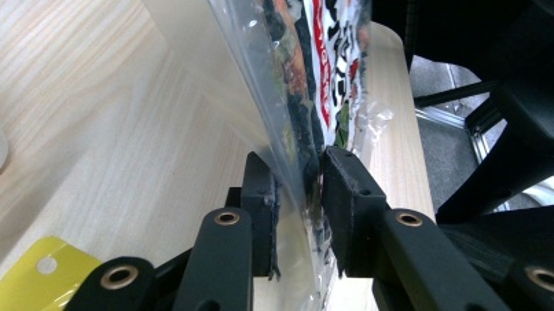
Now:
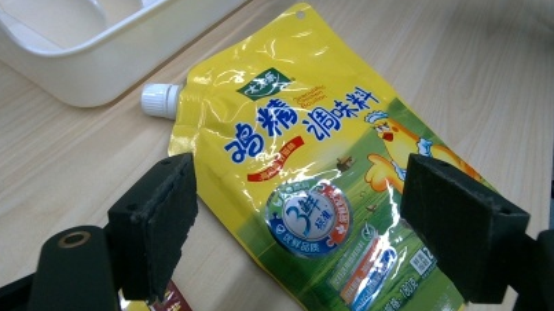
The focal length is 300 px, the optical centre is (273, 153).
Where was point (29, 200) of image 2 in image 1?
out of view
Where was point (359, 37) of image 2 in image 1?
[185, 213]
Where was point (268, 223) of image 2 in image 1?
out of view
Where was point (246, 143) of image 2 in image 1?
out of view
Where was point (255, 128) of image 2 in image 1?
out of view
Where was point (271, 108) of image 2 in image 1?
out of view
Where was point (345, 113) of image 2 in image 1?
out of view
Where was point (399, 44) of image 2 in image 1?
hidden
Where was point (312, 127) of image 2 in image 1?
out of view
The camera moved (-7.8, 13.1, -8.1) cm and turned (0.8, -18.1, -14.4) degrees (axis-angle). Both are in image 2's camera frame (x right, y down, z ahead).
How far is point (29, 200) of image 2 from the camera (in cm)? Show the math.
Same point in image 1: out of view, so can't triangulate
Estimated depth ~ 15.3 cm
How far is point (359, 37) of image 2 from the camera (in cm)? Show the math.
Same point in image 1: (185, 213)
Lens distortion: small
Corrected for the turn = (185, 213) rotated by (-0.8, 18.1, 14.4) degrees = (269, 203)
Disparity in y = 203 - 37 = 166 px
Pixels from centre = 203 - 153 = 50 px
Depth = (focal length * move down - pixels from centre * move ahead) / disparity = (300 * 13.1 - 50 * (-8.1)) / 166 = (3930 - (-405)) / 166 = 4335 / 166 = 26.1 cm
